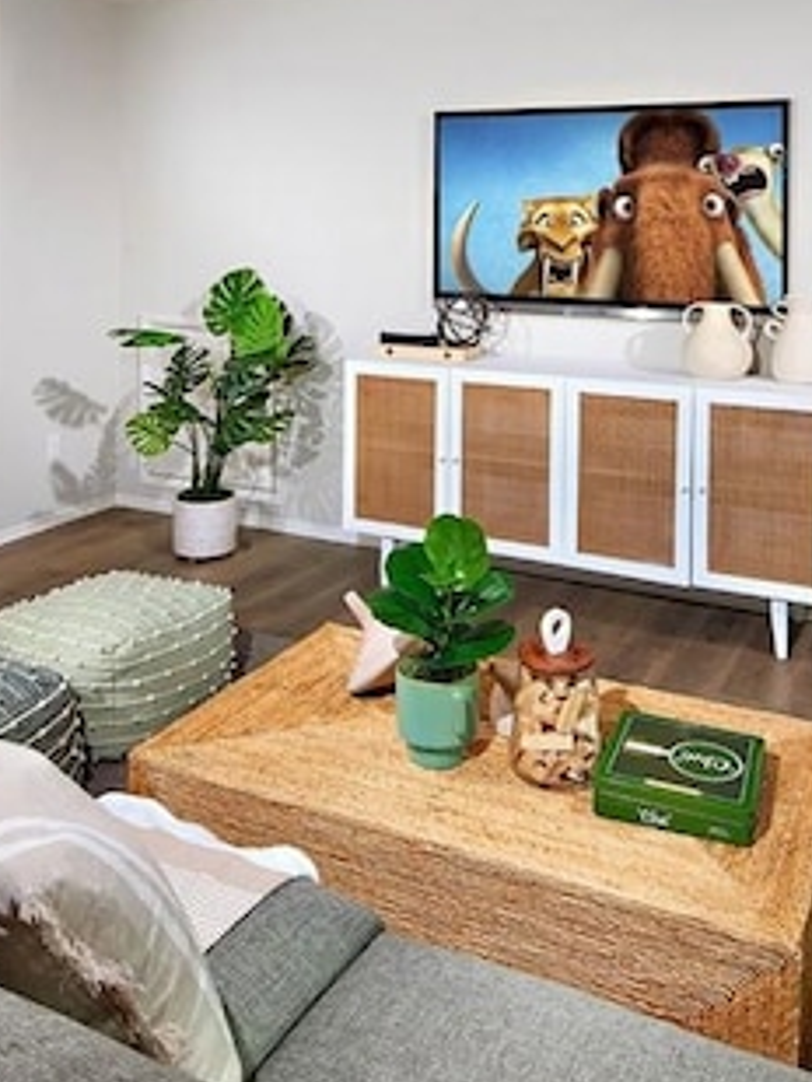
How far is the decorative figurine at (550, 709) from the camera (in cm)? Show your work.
Edges: (555, 606), (554, 788)
Physical size ≈ 30.8 cm
Size in the image = √((555 - 554)² + (788 - 606)²) = 182 px
Focal length ≈ 1200 px
Distance = focal length · physical size / size in the image = 1200 · 30.8 / 182 = 203.1 cm
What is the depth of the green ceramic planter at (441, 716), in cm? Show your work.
Edges: (436, 680), (436, 770)
Physical size ≈ 15.1 cm
Size in the image = 770 - 680 = 90 px
Distance = focal length · physical size / size in the image = 1200 · 15.1 / 90 = 201.3 cm
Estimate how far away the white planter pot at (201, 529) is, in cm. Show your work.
Edges: (172, 529), (239, 529)
Physical size ≈ 27.2 cm
Size in the image = 239 - 172 = 67 px
Distance = focal length · physical size / size in the image = 1200 · 27.2 / 67 = 487.2 cm
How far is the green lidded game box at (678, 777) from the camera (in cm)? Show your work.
Edges: (595, 761), (764, 798)
Physical size ≈ 27.0 cm
Size in the image = √((764 - 595)² + (798 - 761)²) = 173 px
Distance = focal length · physical size / size in the image = 1200 · 27.0 / 173 = 187.3 cm
